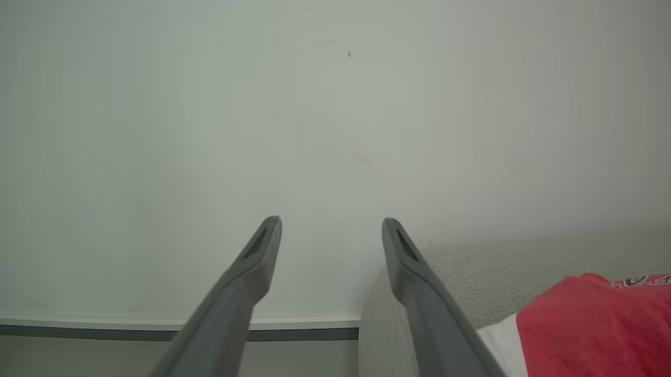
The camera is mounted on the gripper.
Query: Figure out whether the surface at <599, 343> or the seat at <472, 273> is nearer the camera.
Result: surface at <599, 343>
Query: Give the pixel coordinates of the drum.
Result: Not found
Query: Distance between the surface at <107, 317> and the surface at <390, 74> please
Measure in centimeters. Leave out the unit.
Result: 82.2
